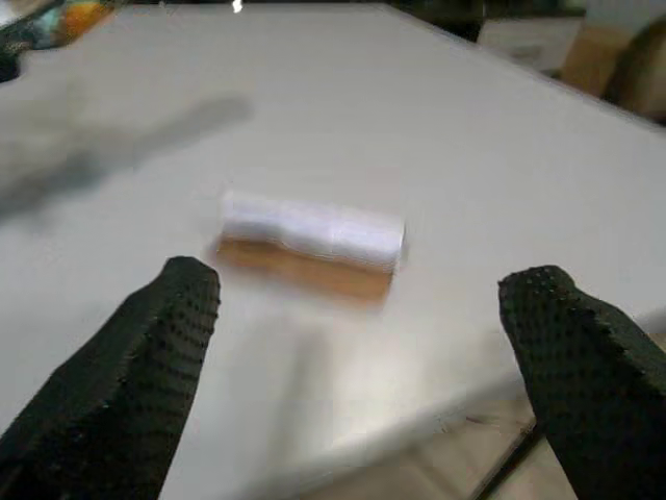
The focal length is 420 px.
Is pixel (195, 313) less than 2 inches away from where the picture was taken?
nope

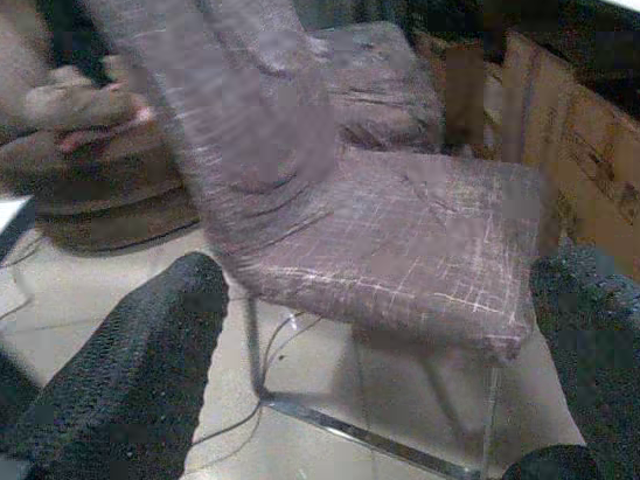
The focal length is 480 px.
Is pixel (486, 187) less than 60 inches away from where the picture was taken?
yep

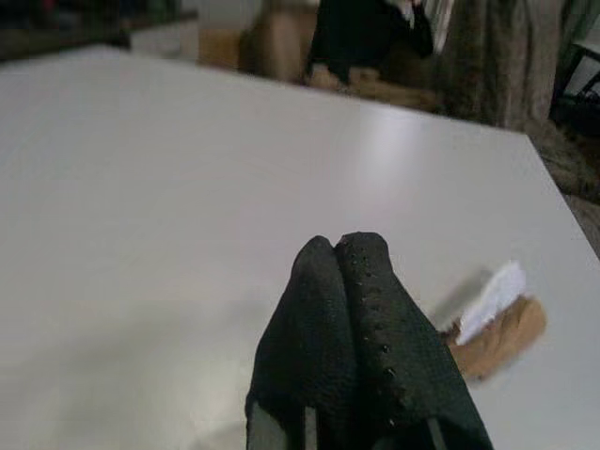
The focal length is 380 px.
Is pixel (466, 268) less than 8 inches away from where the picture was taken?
nope

